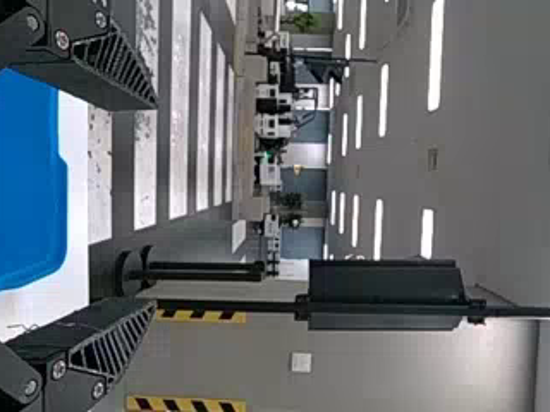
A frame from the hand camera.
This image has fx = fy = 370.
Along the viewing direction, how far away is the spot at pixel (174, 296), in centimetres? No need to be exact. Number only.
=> 264
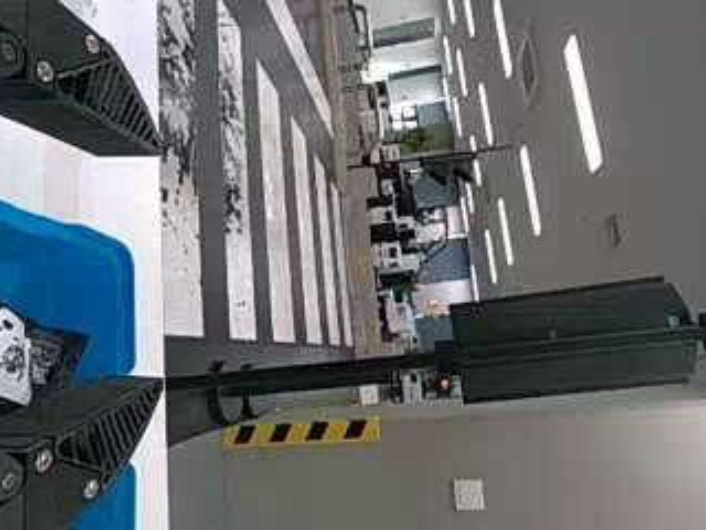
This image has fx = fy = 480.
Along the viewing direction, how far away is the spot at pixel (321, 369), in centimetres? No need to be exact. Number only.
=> 163
